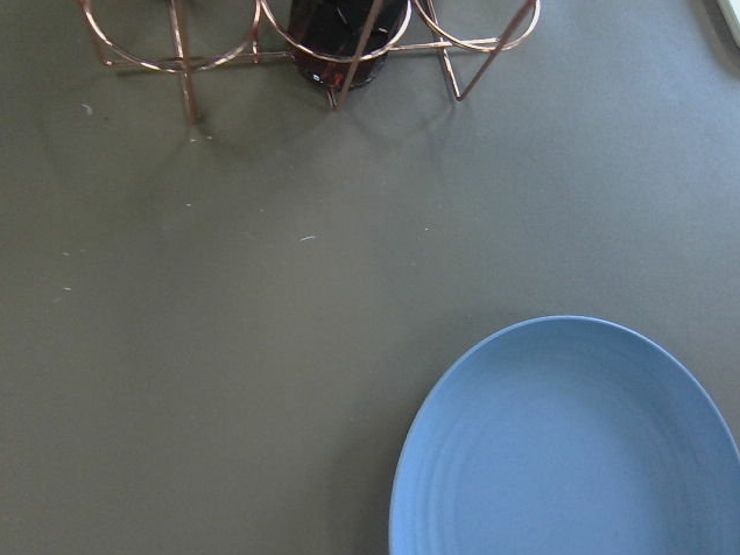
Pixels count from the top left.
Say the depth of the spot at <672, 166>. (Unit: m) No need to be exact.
0.41m.
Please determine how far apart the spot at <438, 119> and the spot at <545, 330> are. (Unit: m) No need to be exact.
0.16m.
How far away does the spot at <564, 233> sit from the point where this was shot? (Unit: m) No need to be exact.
0.37m.
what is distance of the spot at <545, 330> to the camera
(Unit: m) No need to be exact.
0.32m.
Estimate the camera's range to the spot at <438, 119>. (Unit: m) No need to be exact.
0.37m.
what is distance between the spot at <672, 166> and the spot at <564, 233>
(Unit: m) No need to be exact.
0.12m.
